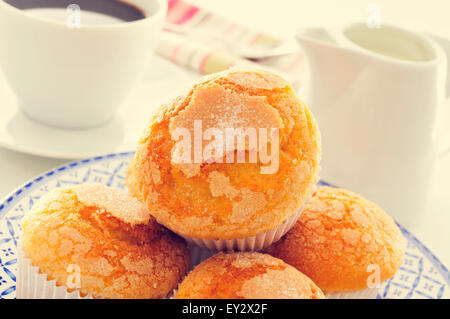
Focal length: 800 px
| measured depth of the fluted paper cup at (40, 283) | 28 centimetres |
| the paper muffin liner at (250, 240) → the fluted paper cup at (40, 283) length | 8 centimetres |
